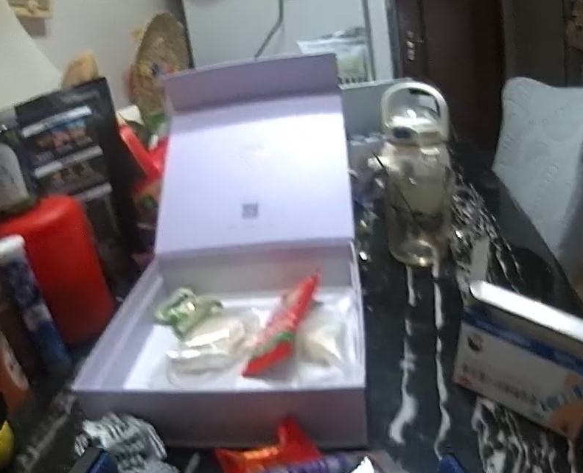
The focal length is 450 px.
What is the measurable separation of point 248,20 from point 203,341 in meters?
0.93

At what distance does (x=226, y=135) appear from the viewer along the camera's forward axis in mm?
560

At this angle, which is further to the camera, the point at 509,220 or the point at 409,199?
the point at 509,220

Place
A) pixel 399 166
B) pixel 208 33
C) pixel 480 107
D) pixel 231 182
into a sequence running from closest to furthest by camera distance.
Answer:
pixel 231 182, pixel 399 166, pixel 208 33, pixel 480 107

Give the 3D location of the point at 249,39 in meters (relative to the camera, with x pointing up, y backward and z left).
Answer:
(0.512, -1.090, 0.102)

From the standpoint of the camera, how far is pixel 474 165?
901 millimetres

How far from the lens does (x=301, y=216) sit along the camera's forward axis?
0.49 metres

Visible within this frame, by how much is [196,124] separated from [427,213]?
0.31 m

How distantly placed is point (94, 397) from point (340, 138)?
38.8 cm

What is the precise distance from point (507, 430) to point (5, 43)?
31.59 inches

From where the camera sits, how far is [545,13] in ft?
8.67

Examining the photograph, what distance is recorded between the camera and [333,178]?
1.671ft

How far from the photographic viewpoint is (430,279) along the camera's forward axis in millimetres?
500

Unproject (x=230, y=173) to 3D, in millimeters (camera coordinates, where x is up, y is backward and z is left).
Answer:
(76, -532, 71)

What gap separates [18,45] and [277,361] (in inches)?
24.99

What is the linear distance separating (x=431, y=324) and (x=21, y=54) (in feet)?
2.32

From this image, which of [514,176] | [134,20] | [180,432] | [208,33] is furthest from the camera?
[208,33]

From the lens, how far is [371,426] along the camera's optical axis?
31.6 cm

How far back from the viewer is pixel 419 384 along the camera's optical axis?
1.149 ft

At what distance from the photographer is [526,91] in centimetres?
80.9

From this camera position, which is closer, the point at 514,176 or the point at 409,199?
the point at 409,199

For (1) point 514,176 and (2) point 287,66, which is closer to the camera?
(2) point 287,66

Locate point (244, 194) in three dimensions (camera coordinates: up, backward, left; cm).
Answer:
(4.8, -51.6, 5.3)
